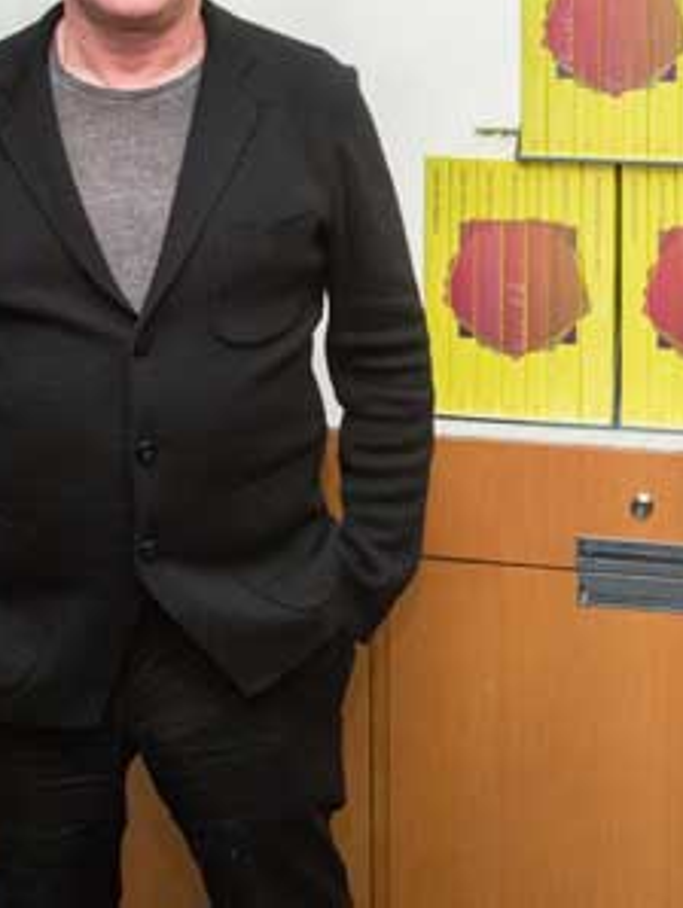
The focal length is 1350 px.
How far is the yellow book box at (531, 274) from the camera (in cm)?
167.6
